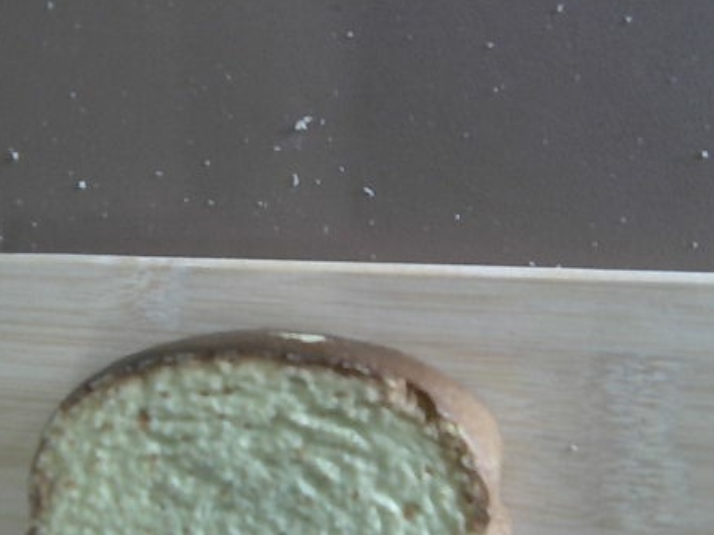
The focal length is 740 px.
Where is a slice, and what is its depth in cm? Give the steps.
Position in the image: (242, 487)
Opposite edges: (31, 497), (498, 497)
Size in the image = 498 − 31 = 467 px
Real size ≈ 10.2 cm
Depth = focal length × real size / size in the image = 740 × 10.2 / 467 = 16.2 cm
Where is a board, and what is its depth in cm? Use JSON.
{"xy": [693, 418], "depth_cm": 15.6}
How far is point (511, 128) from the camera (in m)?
0.17
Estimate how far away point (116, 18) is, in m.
0.19
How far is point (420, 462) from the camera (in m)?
0.15
